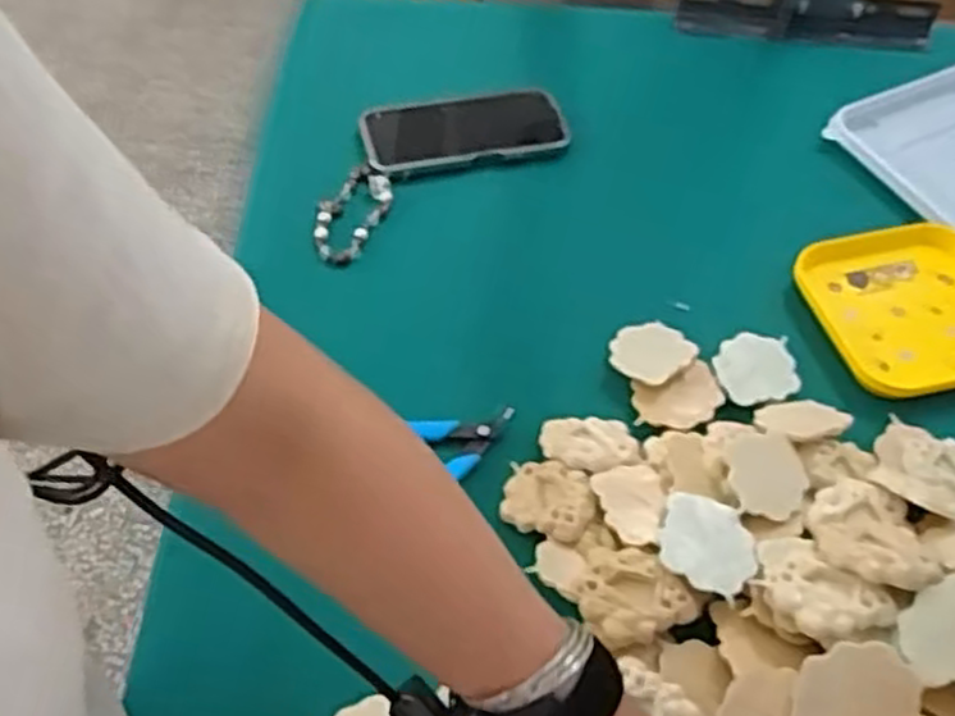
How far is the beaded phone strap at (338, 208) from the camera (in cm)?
74.6
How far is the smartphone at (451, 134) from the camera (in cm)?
80.4
